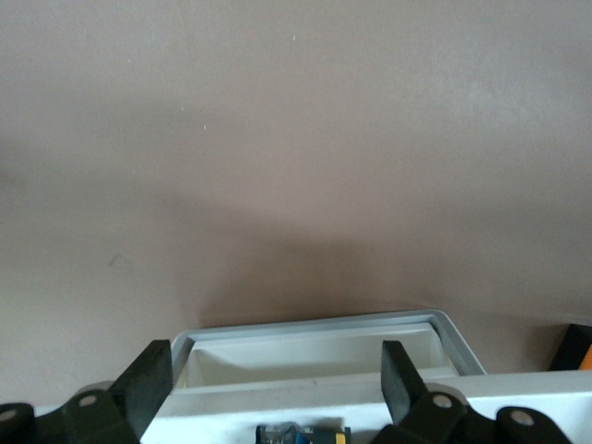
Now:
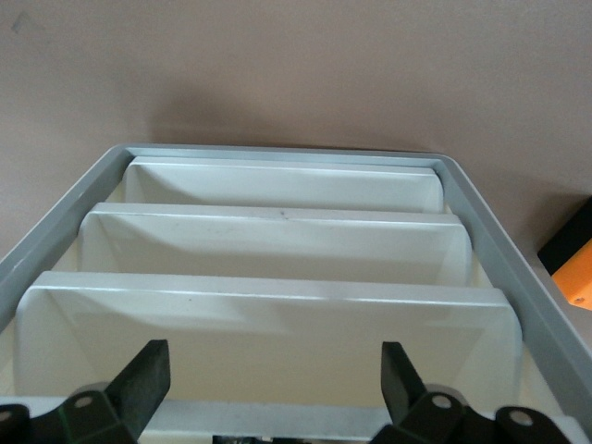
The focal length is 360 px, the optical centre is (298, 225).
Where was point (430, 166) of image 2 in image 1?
[427, 321]
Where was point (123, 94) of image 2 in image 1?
[185, 295]
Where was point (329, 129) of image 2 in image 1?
[343, 302]
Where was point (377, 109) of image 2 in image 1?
[377, 283]
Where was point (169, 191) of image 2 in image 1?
[222, 366]
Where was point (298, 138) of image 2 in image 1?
[319, 310]
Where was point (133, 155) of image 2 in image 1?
[193, 341]
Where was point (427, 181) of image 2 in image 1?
[428, 335]
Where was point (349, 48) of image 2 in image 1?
[348, 247]
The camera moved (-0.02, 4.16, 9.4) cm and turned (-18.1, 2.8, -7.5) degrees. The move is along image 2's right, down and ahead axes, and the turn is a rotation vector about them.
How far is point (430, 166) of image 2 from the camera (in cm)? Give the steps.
Same point in image 1: (427, 321)
Lens distortion: small
With the camera's turn undone = (427, 321) rotated by (18.1, -2.8, 7.5) degrees = (397, 219)
Parallax in y = 219 − 166 = 53 px
Pixels from centre = 219 − 225 = -6 px
Depth = (focal length × move down − pixels from centre × move ahead) / parallax = (360 × 4.16 − (-6) × 9.4) / 53 = (1497.6 − (-56.4)) / 53 = 1554 / 53 = 29.3 cm
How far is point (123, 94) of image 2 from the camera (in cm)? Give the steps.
Same point in image 1: (185, 295)
Lens distortion: small
With the camera's turn undone = (185, 295) rotated by (18.1, -2.8, 7.5) degrees = (165, 164)
Parallax in y = 164 − 94 = 70 px
Pixels from centre = 164 − 225 = -61 px
Depth = (focal length × move down − pixels from centre × move ahead) / parallax = (360 × 4.16 − (-61) × 9.4) / 70 = (1497.6 − (-573.4)) / 70 = 2071 / 70 = 29.6 cm
